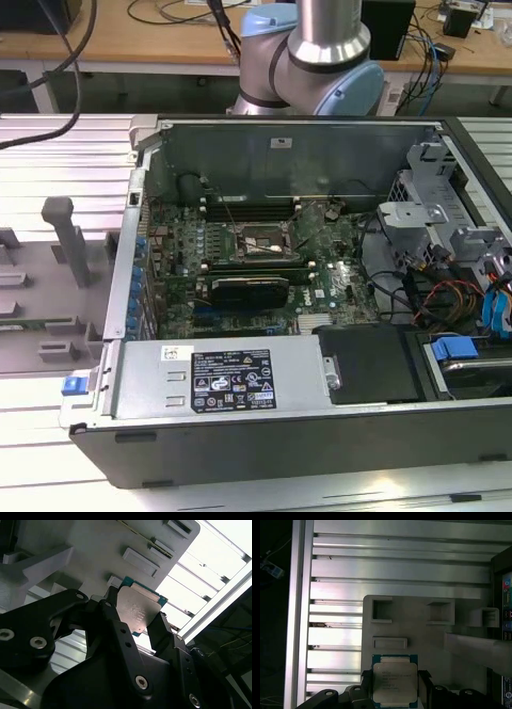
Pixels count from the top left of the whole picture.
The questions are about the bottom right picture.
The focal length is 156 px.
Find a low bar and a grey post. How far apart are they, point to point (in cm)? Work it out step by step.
Low bar: pixel (390, 643), depth ≈ 25.4 cm
Grey post: pixel (474, 647), depth ≈ 17.9 cm
Gap in the image plane ≈ 9.6 cm
Depth gap = 25.4 - 17.9 = 7.5 cm
Total distance = √(gap in the image plane² + depth gap²) = √(9.6² + 7.5²) = 12.2 cm
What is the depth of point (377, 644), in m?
0.253
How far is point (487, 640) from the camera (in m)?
0.155
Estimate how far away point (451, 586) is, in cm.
27.7
